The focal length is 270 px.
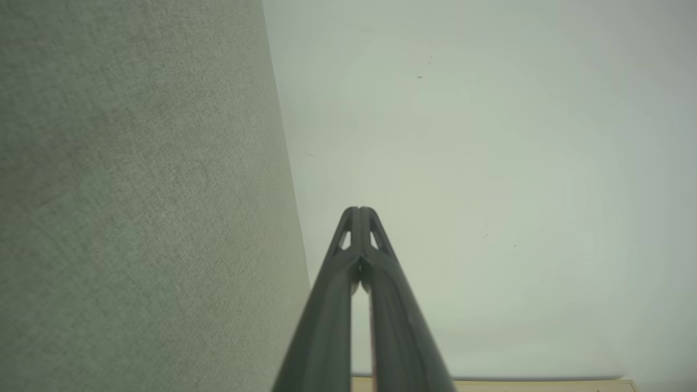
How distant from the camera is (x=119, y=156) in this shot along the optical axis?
0.13 metres

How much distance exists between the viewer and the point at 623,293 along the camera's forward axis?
619 millimetres

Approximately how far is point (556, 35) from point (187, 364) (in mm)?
642

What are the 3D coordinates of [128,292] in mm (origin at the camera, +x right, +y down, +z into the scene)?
(-122, 47, 140)

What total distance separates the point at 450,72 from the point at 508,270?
0.47 metres

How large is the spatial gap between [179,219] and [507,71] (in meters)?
0.52

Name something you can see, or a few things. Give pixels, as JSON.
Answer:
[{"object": "pale tan strip", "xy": [490, 385]}]

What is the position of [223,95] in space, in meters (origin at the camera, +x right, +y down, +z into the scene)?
(-0.107, -0.097, 0.223)

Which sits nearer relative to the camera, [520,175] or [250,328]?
[250,328]

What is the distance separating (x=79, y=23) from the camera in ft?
0.34

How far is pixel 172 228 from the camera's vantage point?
0.17 meters

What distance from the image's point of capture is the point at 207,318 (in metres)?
0.21

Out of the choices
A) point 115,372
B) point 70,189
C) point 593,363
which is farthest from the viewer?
point 593,363

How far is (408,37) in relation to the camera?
426 mm

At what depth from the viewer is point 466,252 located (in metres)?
0.61

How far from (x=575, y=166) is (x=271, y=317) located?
0.61 metres

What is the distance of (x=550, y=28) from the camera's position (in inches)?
15.79

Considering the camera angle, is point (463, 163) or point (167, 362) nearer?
point (167, 362)
